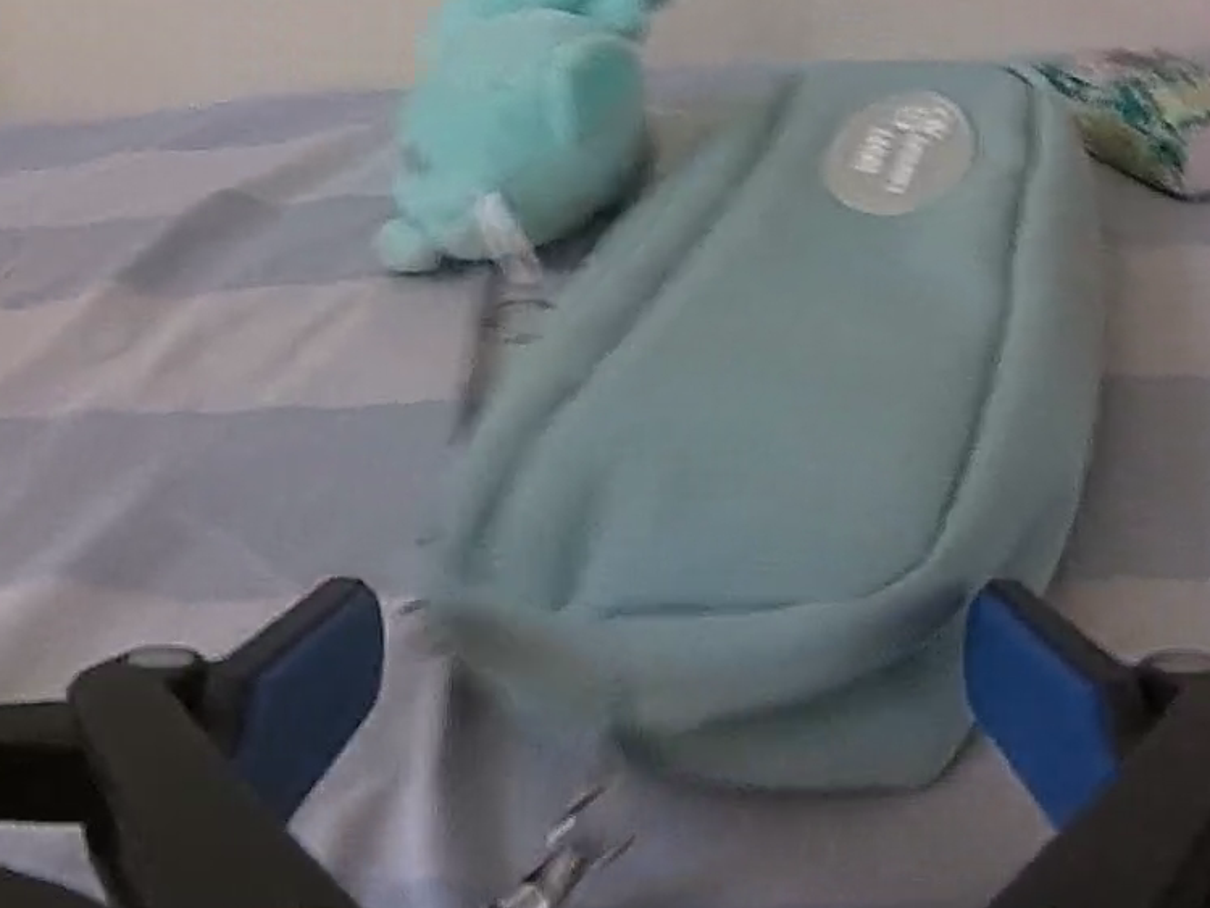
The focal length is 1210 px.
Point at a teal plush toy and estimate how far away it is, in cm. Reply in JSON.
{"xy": [523, 102], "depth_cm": 27.8}
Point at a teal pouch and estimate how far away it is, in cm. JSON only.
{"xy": [801, 408], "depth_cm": 18.8}
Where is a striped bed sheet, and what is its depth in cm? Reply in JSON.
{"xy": [4, 408], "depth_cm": 27.0}
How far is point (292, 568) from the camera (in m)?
0.21
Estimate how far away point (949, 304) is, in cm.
21.6
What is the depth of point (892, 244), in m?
0.24
